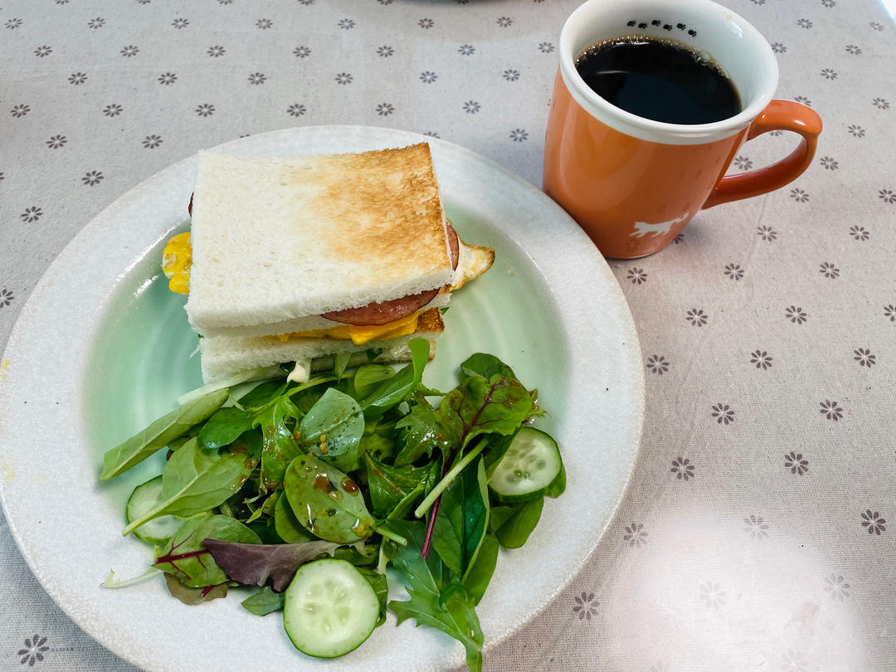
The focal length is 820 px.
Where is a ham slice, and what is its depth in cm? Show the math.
Pixel: (394, 304)
Edges: (344, 323), (459, 255)
Size in the image = sqrt((459 - 344)**2 + (323 - 255)**2) = 134 px
True size ~ 5.8 cm
Depth = focal length * true size / size in the image = 820 * 5.8 / 134 = 35.5 cm
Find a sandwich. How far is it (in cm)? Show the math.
Pixel: (318, 259)
Edges: (168, 275), (493, 250)
Size in the image = sqrt((493 - 168)**2 + (275 - 250)**2) = 326 px
True size ~ 14.4 cm
Depth = focal length * true size / size in the image = 820 * 14.4 / 326 = 36.2 cm
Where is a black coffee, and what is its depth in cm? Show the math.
Pixel: (658, 80)
Edges: (577, 57), (738, 102)
Size in the image = sqrt((738 - 577)**2 + (102 - 57)**2) = 167 px
True size ~ 7.3 cm
Depth = focal length * true size / size in the image = 820 * 7.3 / 167 = 35.8 cm
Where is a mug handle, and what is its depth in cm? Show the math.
Pixel: (782, 167)
Edges: (710, 207), (812, 109)
Size in the image = sqrt((812 - 710)**2 + (207 - 109)**2) = 141 px
True size ~ 6.2 cm
Depth = focal length * true size / size in the image = 820 * 6.2 / 141 = 36.1 cm
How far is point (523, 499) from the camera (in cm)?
31.0
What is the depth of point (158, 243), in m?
0.38
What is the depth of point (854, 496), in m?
0.35
